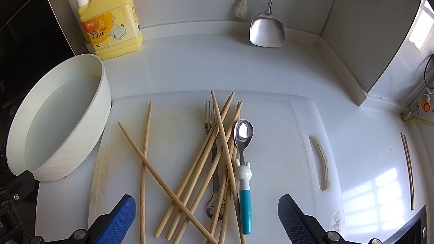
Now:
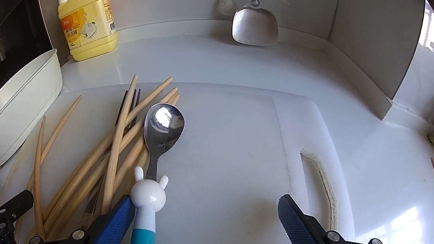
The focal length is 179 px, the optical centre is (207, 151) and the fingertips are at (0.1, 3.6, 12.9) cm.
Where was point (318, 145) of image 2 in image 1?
[317, 130]
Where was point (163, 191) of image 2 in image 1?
[250, 170]
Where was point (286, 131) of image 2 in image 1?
[300, 124]
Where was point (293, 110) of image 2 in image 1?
[303, 109]
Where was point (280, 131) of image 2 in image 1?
[297, 123]
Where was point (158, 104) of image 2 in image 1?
[239, 121]
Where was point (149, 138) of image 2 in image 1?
[238, 144]
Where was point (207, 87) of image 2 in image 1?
[250, 94]
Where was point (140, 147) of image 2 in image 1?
[233, 146]
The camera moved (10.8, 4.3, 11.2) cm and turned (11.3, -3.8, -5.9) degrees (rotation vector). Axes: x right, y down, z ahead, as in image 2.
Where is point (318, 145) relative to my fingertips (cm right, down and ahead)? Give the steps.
Match in image 1: (317, 130)
Lens distortion: too large to triangulate
Estimated depth ≈ 14.7 cm
Right of the camera ≈ 10.6 cm
Down from the camera ≈ -0.6 cm
From the fingertips = (right, down, depth) - fingertips = (10.6, -0.6, 14.7) - (0.1, 3.6, 12.9) = (10.5, -4.2, 1.8) cm
Between the fingers? no
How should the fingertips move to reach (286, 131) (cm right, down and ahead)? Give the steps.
Match in image 1: (300, 124)
Lens distortion: too large to triangulate
Estimated depth ≈ 15.6 cm
Right of the camera ≈ 7.5 cm
Down from the camera ≈ -1.9 cm
From the fingertips = (right, down, depth) - fingertips = (7.5, -1.9, 15.6) - (0.1, 3.6, 12.9) = (7.4, -5.5, 2.7) cm
Between the fingers? no
